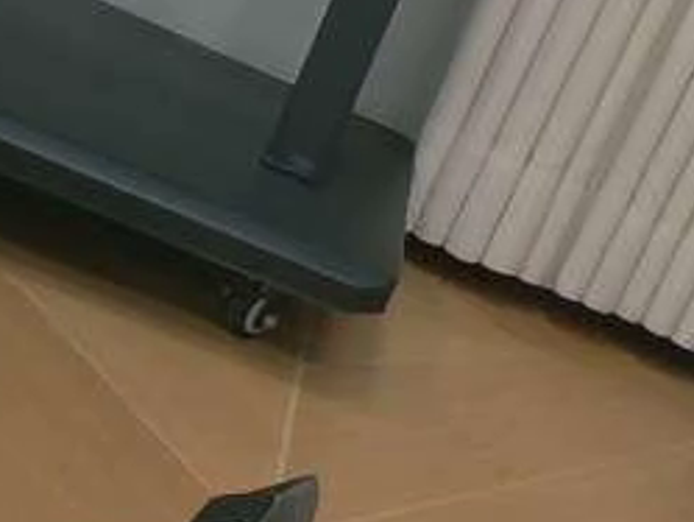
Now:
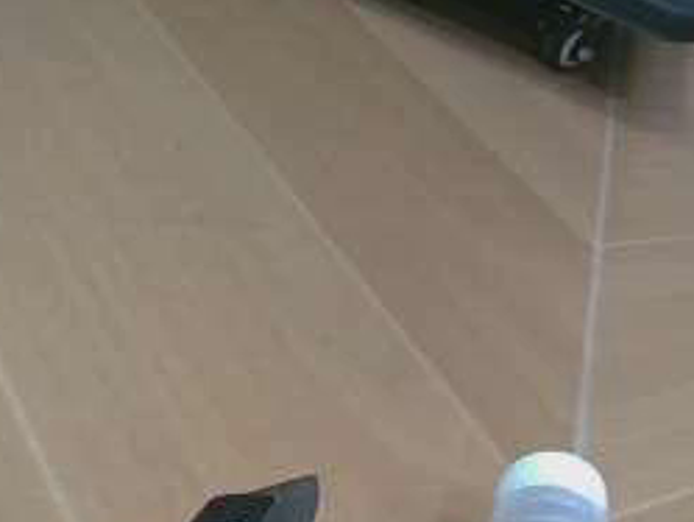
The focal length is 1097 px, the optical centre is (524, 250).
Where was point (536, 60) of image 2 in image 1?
[219, 327]
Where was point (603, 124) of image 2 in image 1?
[287, 394]
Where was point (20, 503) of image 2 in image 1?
out of view
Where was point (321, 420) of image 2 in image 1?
out of view
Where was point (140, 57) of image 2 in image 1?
out of view
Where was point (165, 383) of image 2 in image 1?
out of view
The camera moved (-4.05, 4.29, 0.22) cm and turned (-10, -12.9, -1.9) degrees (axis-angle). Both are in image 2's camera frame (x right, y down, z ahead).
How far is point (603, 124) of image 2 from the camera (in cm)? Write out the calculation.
Same point in image 1: (287, 394)
Lens distortion: small
Without the rotation = (287, 394) rotated by (10, 12.9, 1.9) degrees = (538, 196)
Disparity in y = 196 - 124 = 72 px
Pixels from centre = 196 - 250 = -54 px
Depth = (focal length * move down - pixels from centre * move ahead) / disparity = (1097 * 4.29 - (-54) * 0.22) / 72 = (4706.13 - (-11.88)) / 72 = 4718.01 / 72 = 65.5 cm
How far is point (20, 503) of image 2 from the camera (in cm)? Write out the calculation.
Same point in image 1: out of view, so can't triangulate
Depth: about 28.1 cm
